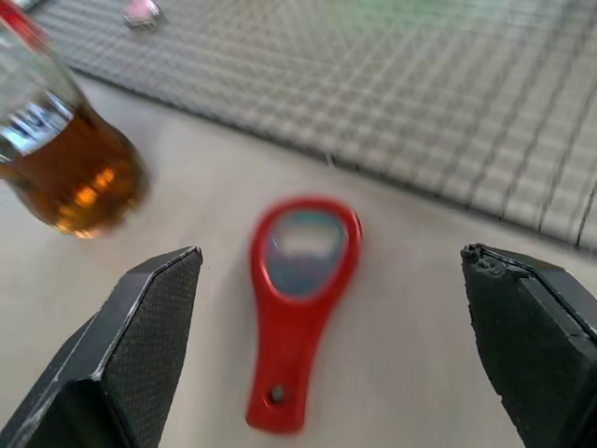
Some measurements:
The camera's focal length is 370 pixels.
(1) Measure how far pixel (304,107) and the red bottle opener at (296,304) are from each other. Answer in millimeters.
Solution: 110
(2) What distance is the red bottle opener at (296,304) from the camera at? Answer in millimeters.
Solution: 136
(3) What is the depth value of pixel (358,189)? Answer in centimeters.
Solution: 16.1
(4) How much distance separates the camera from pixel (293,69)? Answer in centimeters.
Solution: 21.7
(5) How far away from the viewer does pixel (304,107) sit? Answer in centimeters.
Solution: 19.7
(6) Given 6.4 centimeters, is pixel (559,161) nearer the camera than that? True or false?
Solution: False.
